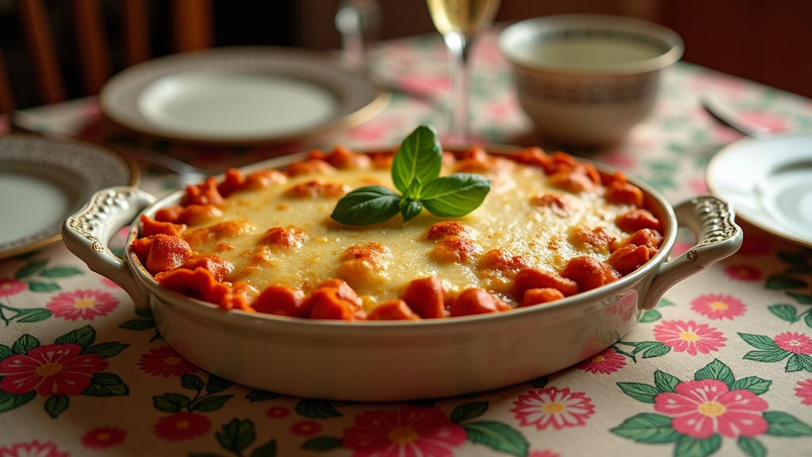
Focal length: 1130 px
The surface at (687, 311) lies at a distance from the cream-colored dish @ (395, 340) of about 20 cm.
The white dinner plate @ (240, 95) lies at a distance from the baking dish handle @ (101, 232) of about 34 cm.
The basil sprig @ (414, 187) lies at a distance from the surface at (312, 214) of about 6 cm.
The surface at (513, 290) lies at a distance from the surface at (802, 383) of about 15 cm.
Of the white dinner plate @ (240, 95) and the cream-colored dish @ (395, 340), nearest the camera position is the cream-colored dish.
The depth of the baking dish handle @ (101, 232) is 64 cm.
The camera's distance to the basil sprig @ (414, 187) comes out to 65 cm.
